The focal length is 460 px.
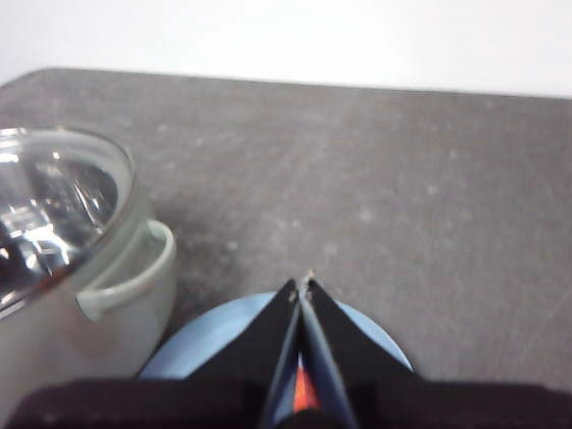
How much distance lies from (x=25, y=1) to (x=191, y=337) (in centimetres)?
85.6

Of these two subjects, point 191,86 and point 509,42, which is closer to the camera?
point 509,42

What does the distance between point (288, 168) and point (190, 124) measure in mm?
212

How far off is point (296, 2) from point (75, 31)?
46.6 cm

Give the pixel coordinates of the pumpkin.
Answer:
[307, 396]

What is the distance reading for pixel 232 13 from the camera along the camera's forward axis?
2.552ft

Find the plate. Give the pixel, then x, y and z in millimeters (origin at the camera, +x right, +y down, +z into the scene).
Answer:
(186, 352), at (-77, 107, 363)

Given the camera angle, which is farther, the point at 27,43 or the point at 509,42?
the point at 27,43

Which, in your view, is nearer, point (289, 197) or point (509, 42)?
point (289, 197)

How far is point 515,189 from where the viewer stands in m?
0.502

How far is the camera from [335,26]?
2.389ft

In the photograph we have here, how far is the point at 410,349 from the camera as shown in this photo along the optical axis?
1.182 feet

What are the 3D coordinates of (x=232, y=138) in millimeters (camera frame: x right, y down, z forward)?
(-77, -109, 660)

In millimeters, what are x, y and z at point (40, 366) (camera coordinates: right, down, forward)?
(-139, 86, 269)

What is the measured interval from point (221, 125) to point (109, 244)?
0.435 metres

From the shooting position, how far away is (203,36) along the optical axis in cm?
82.3

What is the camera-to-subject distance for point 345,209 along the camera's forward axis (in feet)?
1.660

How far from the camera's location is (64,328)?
0.273 meters

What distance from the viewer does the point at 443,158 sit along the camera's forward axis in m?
0.565
